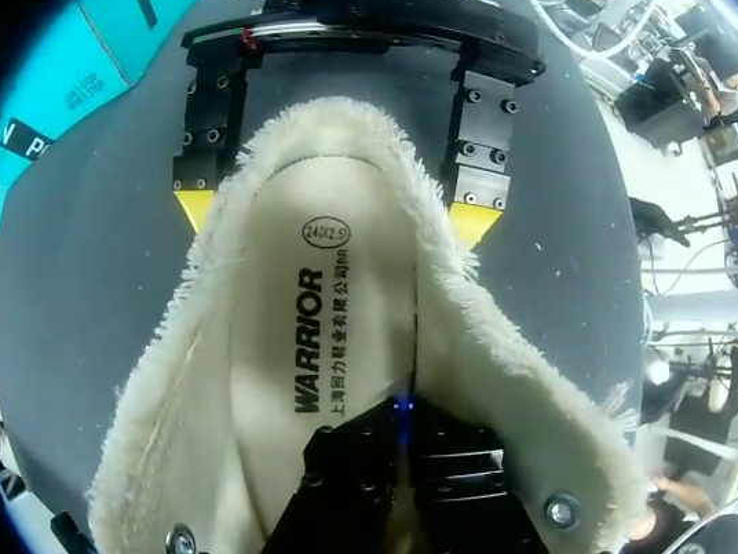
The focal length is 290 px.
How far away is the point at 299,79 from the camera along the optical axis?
13.5cm

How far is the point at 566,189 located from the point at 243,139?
0.616 feet

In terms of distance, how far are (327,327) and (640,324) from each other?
0.714 ft

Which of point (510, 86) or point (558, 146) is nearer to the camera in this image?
point (510, 86)

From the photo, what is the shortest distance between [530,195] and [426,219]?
9.6 cm

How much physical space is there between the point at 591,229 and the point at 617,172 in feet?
0.259

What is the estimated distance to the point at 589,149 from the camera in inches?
6.15

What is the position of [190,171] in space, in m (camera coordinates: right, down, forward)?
(-0.064, -0.038, 0.085)

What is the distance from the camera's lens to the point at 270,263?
103 mm

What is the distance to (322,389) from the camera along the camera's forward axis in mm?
101

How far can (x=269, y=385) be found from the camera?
9.9 cm

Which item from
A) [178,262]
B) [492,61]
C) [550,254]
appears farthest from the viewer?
[550,254]

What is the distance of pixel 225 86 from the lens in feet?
0.250

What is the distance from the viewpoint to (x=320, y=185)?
0.348 feet

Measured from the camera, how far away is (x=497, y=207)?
0.299 ft

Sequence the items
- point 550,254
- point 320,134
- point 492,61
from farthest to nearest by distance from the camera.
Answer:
point 550,254
point 320,134
point 492,61

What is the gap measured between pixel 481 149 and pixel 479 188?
14 millimetres

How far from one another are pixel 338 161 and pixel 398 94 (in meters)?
0.072

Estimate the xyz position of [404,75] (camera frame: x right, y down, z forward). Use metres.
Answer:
(0.017, -0.121, 0.143)

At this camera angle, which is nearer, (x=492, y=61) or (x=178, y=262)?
(x=492, y=61)

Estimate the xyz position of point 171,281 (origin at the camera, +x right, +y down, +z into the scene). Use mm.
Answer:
(-94, 0, 115)

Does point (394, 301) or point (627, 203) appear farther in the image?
point (627, 203)

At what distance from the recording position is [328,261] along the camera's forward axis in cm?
10.6
